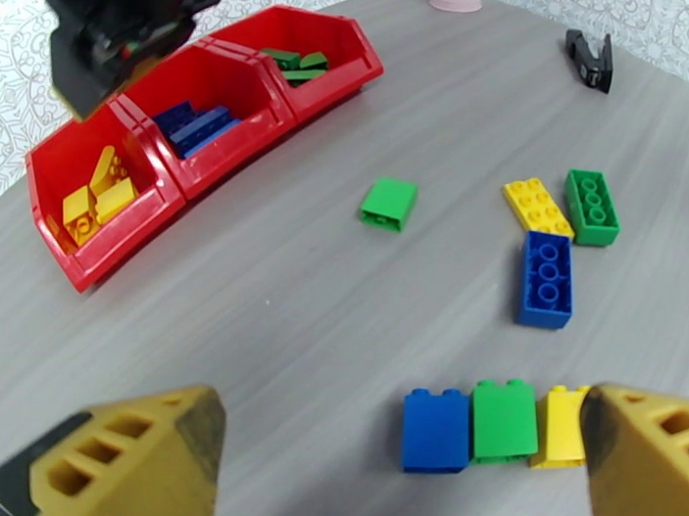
Input: If someone said the yellow brick at (530,201) is farther from the camera than the blue lego at (435,437), would they be right or wrong?
[A] wrong
[B] right
Output: B
Input: When a scanner sweeps this picture from top to bottom, does it reach the yellow brick at (530,201) later than the blue lego at (435,437)?
[A] no
[B] yes
Output: A
Input: Someone says the blue lego at (435,437) is farther from the camera than the yellow brick at (530,201). Are they right?
[A] yes
[B] no
Output: B
Input: Discarding the one that sits higher in the picture, which of the blue lego at (435,437) or the yellow brick at (530,201) is kept?
[A] the yellow brick
[B] the blue lego
Output: B
Input: Starting from the middle of the photo, should the arm slide left or right to avoid the yellow brick at (530,201)?
[A] left
[B] right
Output: A
